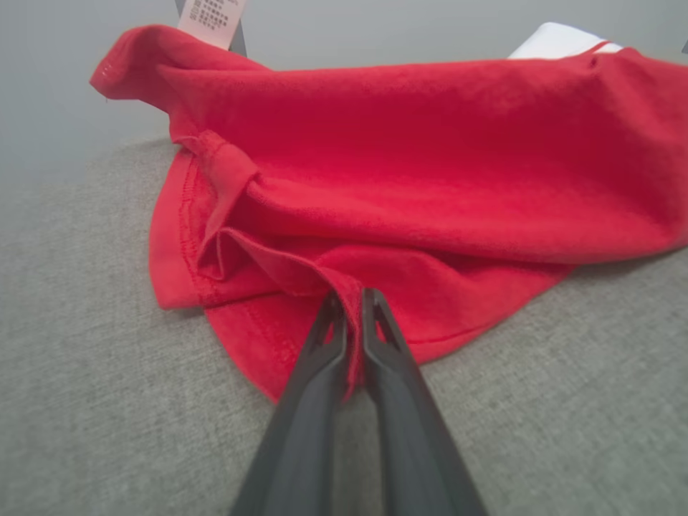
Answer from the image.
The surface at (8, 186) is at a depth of 7.8 inches.
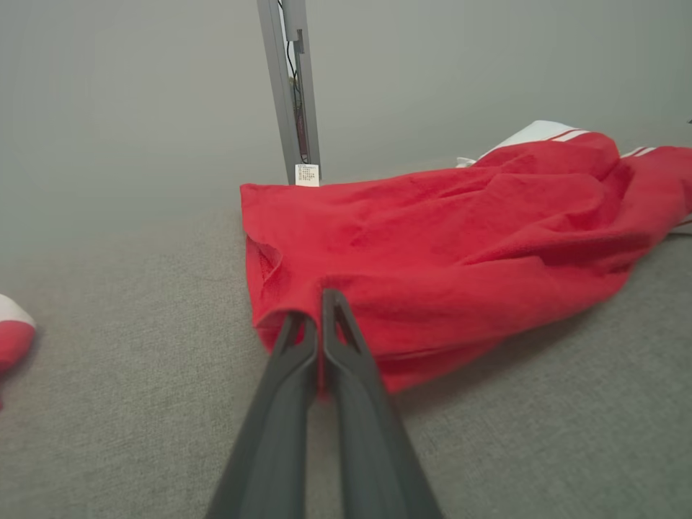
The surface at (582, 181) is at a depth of 8.7 inches.
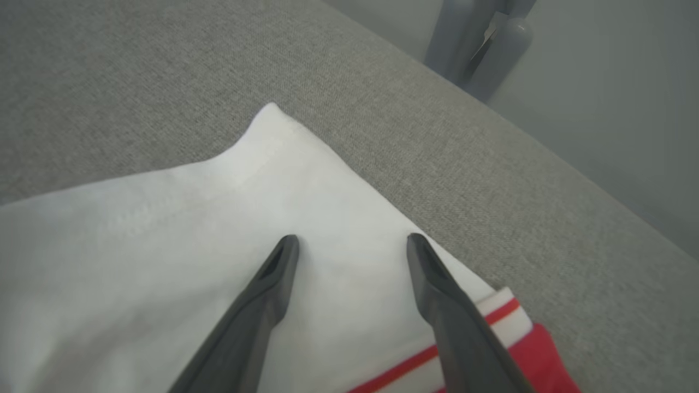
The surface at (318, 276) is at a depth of 4.6 inches.
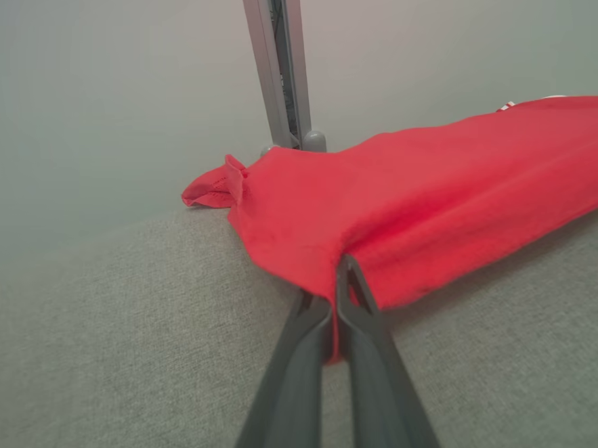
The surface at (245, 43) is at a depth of 17.2 inches.
